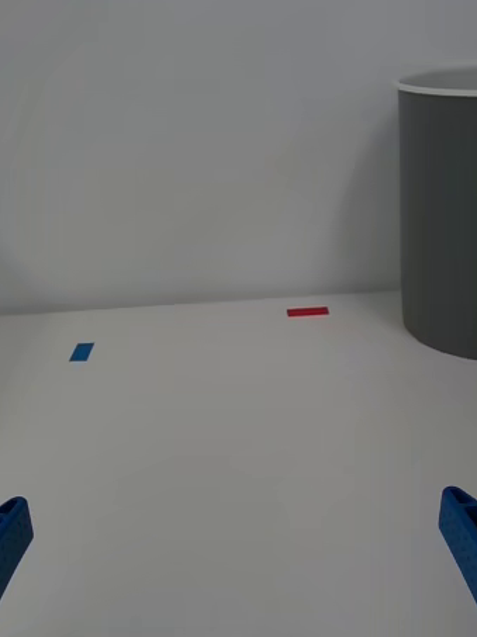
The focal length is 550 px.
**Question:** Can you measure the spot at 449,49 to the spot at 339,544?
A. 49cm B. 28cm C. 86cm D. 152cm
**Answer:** A.

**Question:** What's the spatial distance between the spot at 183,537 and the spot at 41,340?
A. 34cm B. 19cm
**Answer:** A.

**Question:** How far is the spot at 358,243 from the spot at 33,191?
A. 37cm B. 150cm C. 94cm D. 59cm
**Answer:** A.

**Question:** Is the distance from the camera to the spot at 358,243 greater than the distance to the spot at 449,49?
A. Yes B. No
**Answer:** A.

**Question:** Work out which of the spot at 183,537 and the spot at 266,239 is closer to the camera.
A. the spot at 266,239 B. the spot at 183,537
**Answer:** B.

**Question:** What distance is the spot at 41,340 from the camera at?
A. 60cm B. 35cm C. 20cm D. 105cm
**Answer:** A.

